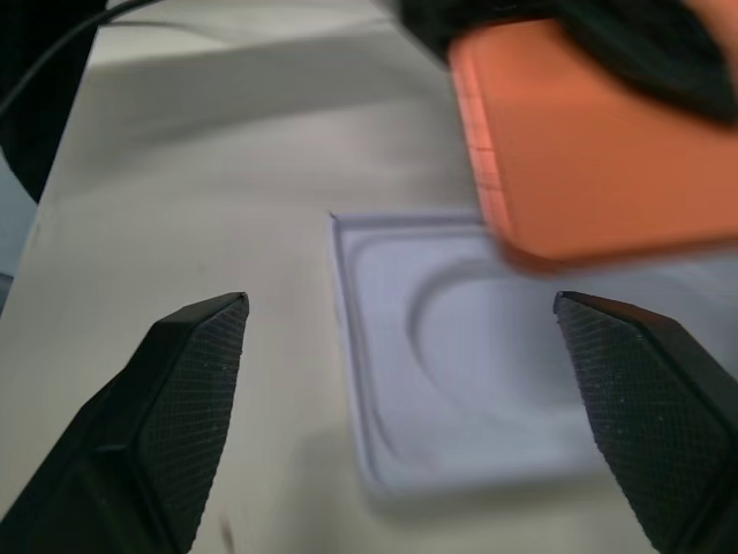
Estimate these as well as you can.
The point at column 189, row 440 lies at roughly 7 cm from the camera.
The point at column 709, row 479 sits 6 cm from the camera.
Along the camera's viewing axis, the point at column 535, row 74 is 13 cm out.
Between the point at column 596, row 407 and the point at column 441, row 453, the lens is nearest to the point at column 596, row 407.
